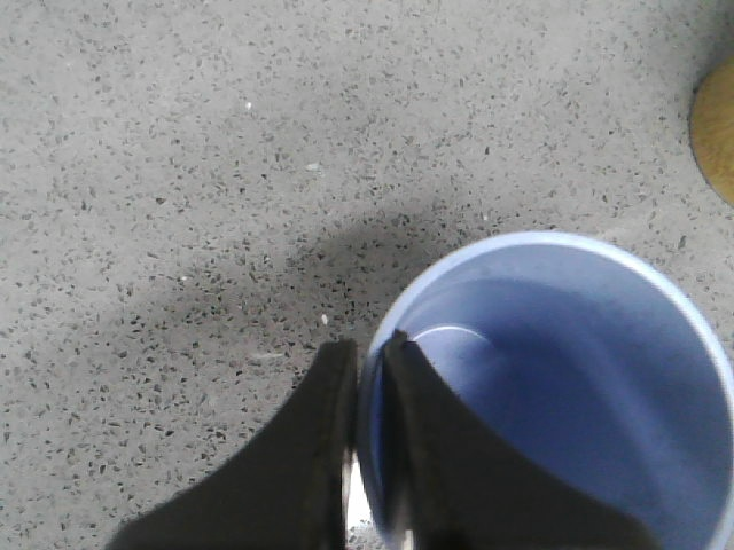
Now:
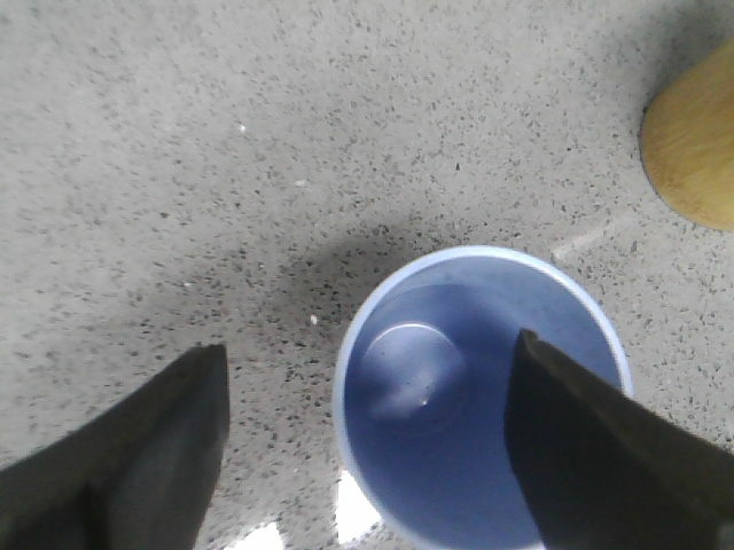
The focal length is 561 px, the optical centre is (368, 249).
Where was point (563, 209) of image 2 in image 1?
[604, 199]
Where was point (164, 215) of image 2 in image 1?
[160, 201]
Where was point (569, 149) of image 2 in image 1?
[611, 132]
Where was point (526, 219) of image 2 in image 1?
[563, 210]
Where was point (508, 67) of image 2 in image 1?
[544, 41]
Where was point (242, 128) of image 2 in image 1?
[248, 105]
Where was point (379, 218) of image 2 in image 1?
[398, 207]
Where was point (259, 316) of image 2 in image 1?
[264, 315]
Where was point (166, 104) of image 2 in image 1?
[164, 77]
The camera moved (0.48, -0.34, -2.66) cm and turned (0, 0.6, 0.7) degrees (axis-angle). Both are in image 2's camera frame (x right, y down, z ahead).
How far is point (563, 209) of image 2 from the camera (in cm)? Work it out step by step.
Same point in image 1: (604, 199)
Lens distortion: small
Corrected for the turn = (604, 199) rotated by (0, -0.6, -0.7) degrees = (596, 196)
Disparity in x = 596 - 563 = 33 px
Pixels from centre = 596 - 368 = 228 px
Depth = (focal length · move right - pixels from centre · move ahead) / disparity = (561 · 0.48 - 228 · (-2.66)) / 33 = (269.28 - (-606.48)) / 33 = 875.76 / 33 = 26.5 cm
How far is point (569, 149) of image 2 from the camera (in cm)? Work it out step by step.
Same point in image 1: (611, 132)
Lens distortion: small
Corrected for the turn = (611, 132) rotated by (0, -0.6, -0.7) degrees = (603, 130)
Disparity in x = 603 - 569 = 34 px
Pixels from centre = 603 - 368 = 235 px
Depth = (focal length · move right - pixels from centre · move ahead) / disparity = (561 · 0.48 - 235 · (-2.66)) / 34 = (269.28 - (-625.1)) / 34 = 894.38 / 34 = 26.3 cm
